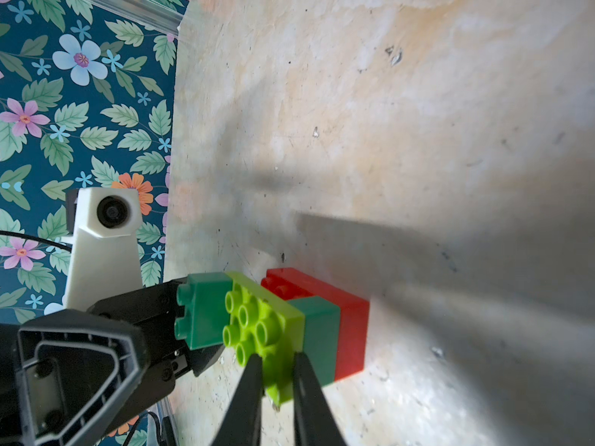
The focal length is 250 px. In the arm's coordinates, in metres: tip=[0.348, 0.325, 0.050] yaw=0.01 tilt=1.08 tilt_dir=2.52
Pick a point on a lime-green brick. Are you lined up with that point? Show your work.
Lime-green brick: pixel (262, 327)
Spot straight below the gripper: (346, 344)
Offset right in the image: about 0.008 m, ignoring height (the point only appears left of the landing spot because of the viewpoint)
Offset up in the image: about 0.017 m
Image right, in the arm's axes = (cos(yaw), sin(yaw)) = (cos(0.01), sin(0.01)) = (1.000, 0.010)
Image up, in the arm's axes = (-sin(yaw), cos(yaw)) = (-0.010, 1.000)
Move = offset right * image right + offset up * image up = 0.008 * (1.000, 0.010) + 0.017 * (-0.010, 1.000) = (0.008, 0.017) m
Target = tip + move = (0.348, 0.325) + (0.008, 0.017) = (0.356, 0.342) m
Length of the move = sqrt(0.008^2 + 0.017^2) = 0.019 m
Lined up (within 0.02 m)? 0.019 < 0.02, so yes
